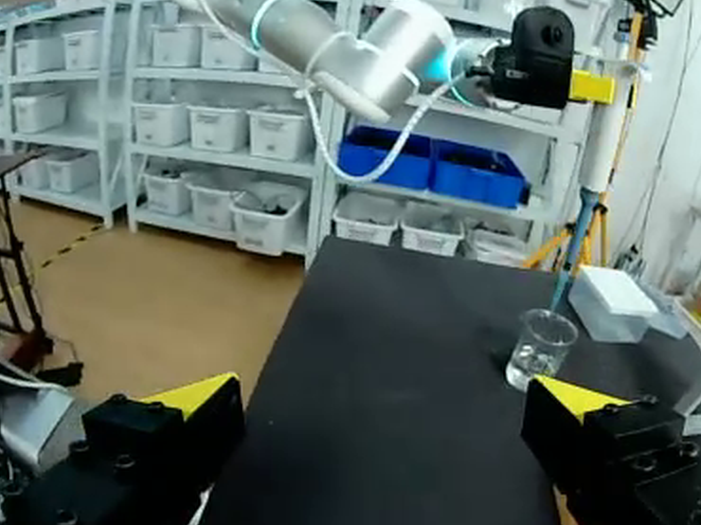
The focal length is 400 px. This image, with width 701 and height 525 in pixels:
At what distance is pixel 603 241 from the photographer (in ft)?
6.102

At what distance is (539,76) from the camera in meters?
0.346

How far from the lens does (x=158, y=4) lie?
6.293ft

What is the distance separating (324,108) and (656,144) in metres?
2.070

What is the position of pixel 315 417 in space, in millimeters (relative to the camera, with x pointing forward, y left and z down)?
(368, 36, 151)

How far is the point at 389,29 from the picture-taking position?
0.435 meters

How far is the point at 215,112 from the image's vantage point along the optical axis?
1776 millimetres

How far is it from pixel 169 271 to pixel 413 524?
1874 millimetres

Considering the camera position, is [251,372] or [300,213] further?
[300,213]

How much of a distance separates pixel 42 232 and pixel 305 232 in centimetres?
176.2

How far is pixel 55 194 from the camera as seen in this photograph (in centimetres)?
219.0

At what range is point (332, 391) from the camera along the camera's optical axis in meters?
0.403

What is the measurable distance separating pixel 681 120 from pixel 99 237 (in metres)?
3.718

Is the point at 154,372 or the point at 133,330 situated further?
the point at 133,330

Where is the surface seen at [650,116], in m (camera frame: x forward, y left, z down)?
(1.843, -1.853, -0.892)

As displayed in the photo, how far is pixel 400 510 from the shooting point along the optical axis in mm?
284

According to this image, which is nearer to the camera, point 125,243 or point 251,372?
point 251,372

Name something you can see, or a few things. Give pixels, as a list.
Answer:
- pipette (586, 224)
- beaker (540, 347)
